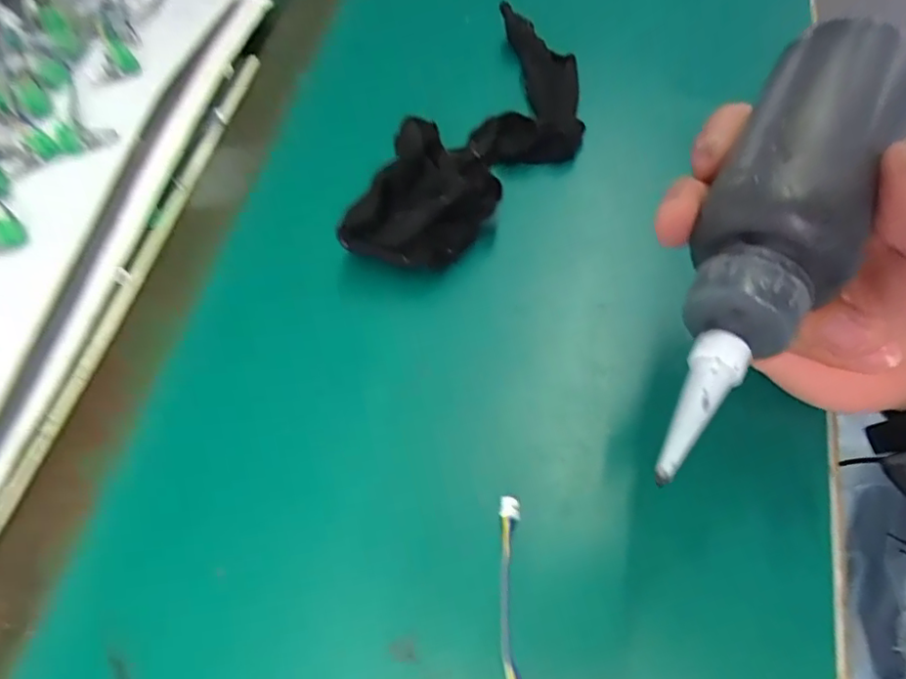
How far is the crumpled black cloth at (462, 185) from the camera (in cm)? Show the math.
Opposite edges: (560, 54), (384, 265)
Physical size: about 14.5 cm
Apparent size = sqrt((560 - 384)^2 + (265 - 54)^2) = 275 px
Focal length: about 580 px
Depth = focal length * physical size / apparent size = 580 * 14.5 / 275 = 30.6 cm
